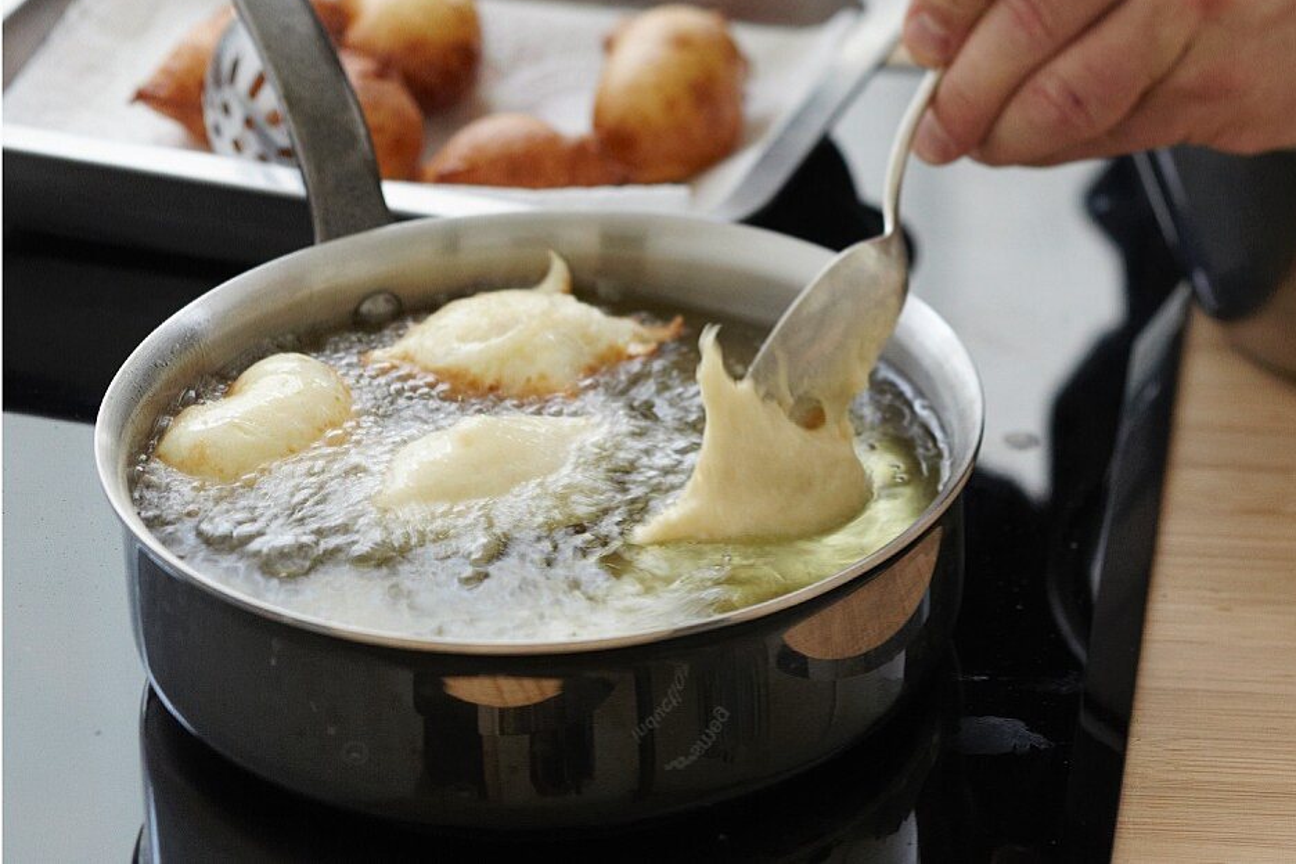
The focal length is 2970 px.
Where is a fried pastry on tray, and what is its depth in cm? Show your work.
Pixel: (522, 157)
Edge pixels: (438, 151), (622, 166)
Span in the image = √((622 − 438)² + (166 − 151)²) = 185 px
True span ≈ 6.0 cm
Depth = focal length × true span / span in the image = 2970 × 6.0 / 185 = 96.3 cm
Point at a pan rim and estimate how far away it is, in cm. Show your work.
Pixel: (528, 650)
Edge pixels: (101, 467), (978, 449)
Span in the image = √((978 − 101)² + (467 − 449)²) = 877 px
True span ≈ 18.8 cm
Depth = focal length × true span / span in the image = 2970 × 18.8 / 877 = 63.7 cm
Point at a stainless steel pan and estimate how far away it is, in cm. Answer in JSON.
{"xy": [501, 694], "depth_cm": 61.4}
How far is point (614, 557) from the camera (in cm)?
65.9
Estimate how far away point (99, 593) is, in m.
0.73
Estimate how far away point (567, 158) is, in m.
0.97
